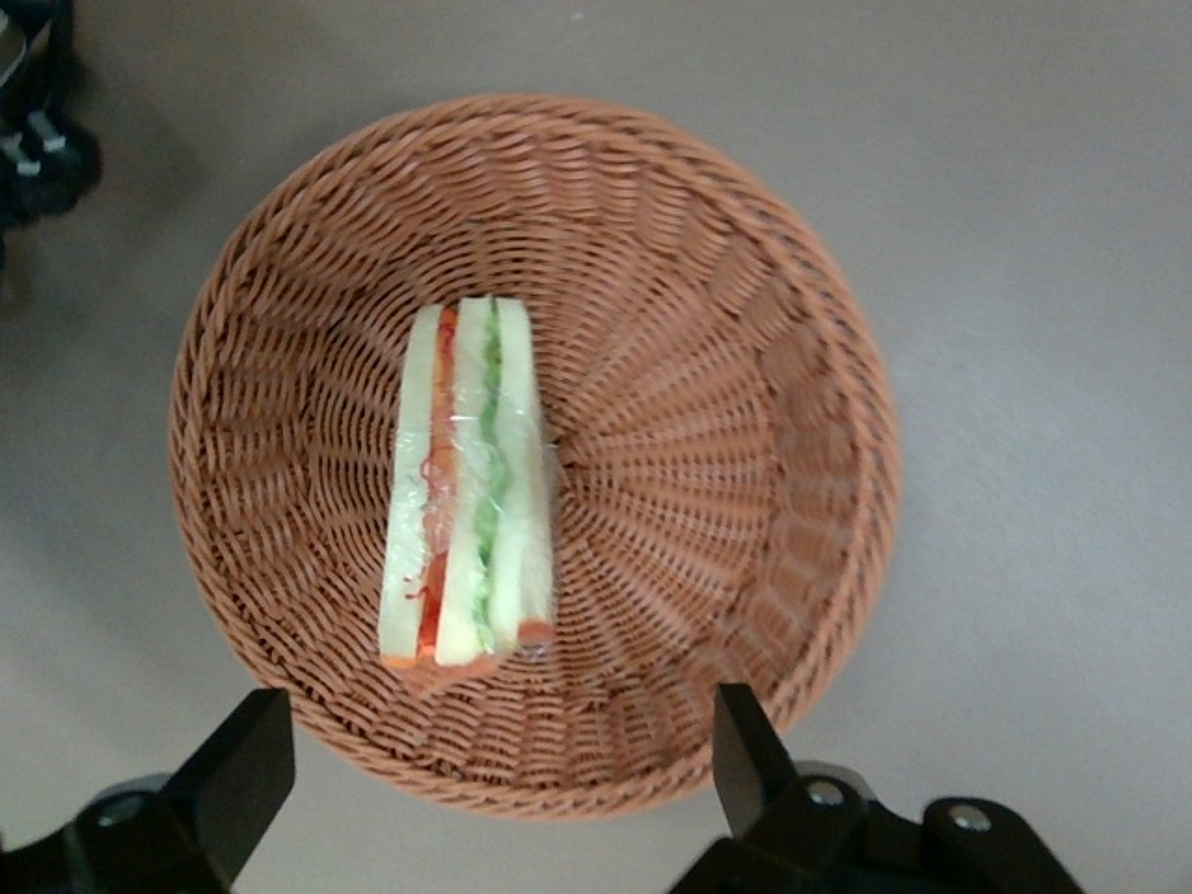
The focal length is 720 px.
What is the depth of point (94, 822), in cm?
9.8
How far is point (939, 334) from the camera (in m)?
0.306
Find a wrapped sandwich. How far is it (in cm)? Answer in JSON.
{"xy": [466, 487], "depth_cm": 24.5}
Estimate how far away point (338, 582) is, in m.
0.346
